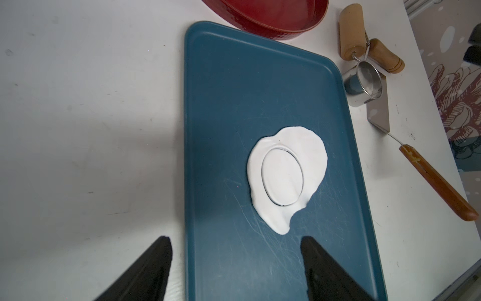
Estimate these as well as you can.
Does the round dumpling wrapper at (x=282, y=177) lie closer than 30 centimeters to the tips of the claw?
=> Yes
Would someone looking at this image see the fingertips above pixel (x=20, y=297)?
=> Yes
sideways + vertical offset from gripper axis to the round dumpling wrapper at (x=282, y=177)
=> Right by 5.6 centimeters / down by 3.8 centimeters
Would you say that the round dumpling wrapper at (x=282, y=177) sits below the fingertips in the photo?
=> No
